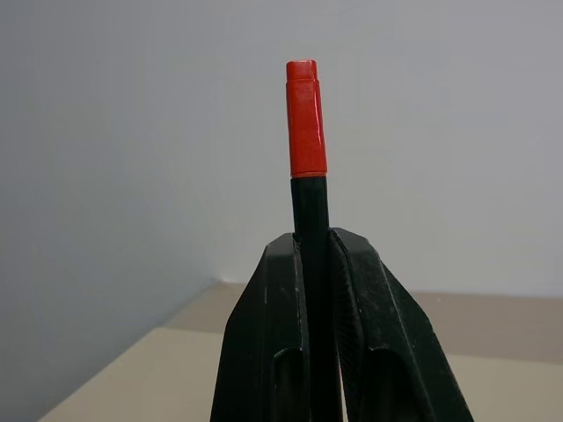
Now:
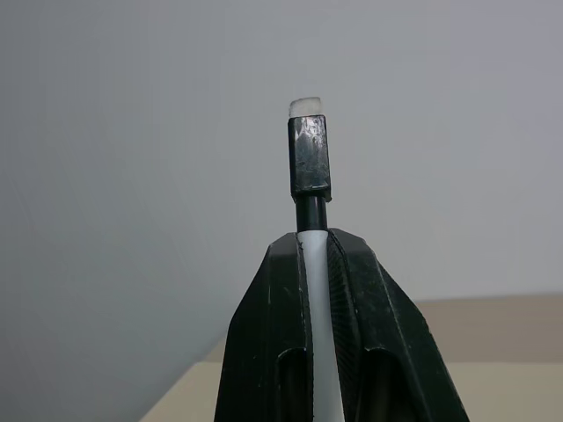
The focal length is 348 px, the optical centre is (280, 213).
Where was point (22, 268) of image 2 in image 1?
out of view
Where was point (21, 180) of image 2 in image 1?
out of view
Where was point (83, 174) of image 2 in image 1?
[51, 120]
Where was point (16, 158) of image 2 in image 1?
out of view
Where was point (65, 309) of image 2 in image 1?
[18, 262]
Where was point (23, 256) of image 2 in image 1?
out of view
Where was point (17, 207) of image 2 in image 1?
out of view
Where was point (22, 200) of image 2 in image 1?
out of view
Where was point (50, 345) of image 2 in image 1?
out of view
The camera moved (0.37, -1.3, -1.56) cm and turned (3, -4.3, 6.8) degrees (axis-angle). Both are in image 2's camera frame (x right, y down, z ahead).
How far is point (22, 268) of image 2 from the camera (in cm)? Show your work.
Match in image 1: out of view, so can't triangulate
Estimated depth ≈ 81.7 cm
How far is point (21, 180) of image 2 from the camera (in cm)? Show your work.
Match in image 1: out of view, so can't triangulate
Estimated depth ≈ 79.0 cm
